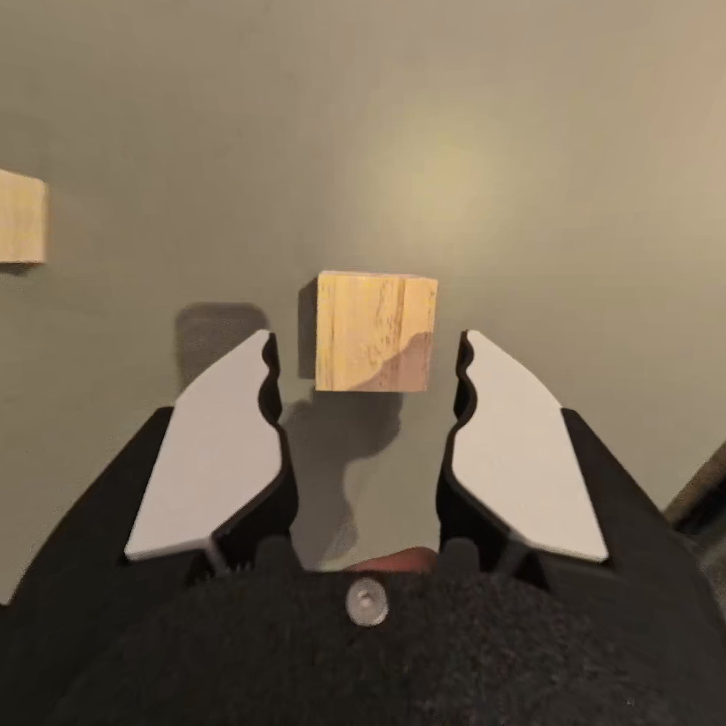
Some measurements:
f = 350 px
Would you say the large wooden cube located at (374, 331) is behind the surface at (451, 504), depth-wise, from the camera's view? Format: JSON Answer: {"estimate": true}
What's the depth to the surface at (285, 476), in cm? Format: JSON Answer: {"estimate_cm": 7.2}
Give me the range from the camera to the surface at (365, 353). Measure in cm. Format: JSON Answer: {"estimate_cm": 15.4}
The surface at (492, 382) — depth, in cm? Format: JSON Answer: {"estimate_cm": 9.7}
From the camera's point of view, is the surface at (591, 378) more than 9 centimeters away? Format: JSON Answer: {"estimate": true}
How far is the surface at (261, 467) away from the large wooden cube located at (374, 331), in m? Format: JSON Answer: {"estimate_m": 0.089}
